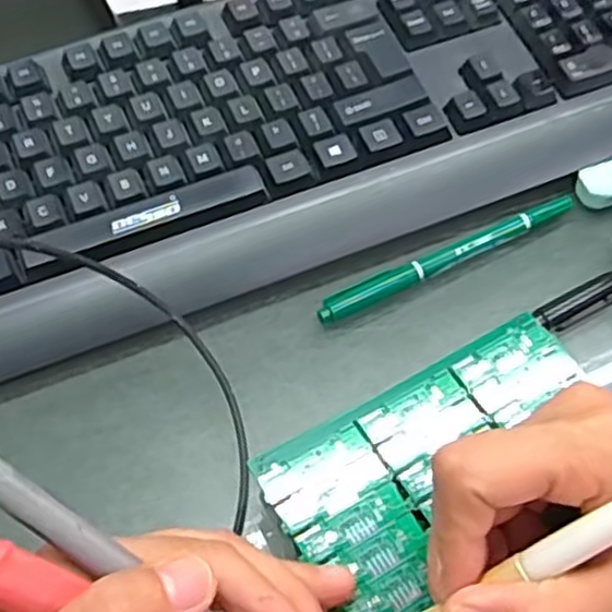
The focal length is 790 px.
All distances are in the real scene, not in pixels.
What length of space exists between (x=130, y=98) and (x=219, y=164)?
58 millimetres

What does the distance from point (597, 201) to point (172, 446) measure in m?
0.239

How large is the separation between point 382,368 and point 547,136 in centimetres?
15.1

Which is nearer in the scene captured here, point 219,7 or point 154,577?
point 154,577

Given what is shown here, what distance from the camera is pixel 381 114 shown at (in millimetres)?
390

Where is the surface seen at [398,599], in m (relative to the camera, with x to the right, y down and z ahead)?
(0.031, 0.098, 0.256)

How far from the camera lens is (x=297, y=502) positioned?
27.4 centimetres

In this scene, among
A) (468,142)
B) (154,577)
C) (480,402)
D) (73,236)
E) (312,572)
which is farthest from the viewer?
(468,142)

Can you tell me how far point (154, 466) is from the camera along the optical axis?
327 mm

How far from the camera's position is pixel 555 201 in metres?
0.397

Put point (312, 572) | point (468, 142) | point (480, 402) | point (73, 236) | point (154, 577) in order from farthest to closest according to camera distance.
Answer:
point (468, 142) > point (73, 236) > point (480, 402) > point (312, 572) > point (154, 577)

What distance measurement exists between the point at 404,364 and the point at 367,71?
15.3 cm

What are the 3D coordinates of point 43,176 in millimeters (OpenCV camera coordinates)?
(-121, -59, 365)

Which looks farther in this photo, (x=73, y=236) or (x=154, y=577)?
(x=73, y=236)

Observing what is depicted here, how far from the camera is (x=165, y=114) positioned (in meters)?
0.384

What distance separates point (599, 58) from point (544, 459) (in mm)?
276

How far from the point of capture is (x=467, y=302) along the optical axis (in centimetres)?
37.1

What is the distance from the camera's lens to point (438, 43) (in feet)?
1.376

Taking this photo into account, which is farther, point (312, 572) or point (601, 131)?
point (601, 131)

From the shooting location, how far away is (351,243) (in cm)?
37.9

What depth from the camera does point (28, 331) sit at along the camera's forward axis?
1.119 ft

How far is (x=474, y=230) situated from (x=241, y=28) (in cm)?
15.8

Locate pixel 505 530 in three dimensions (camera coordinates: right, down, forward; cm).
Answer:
(6.6, 7.4, 25.5)
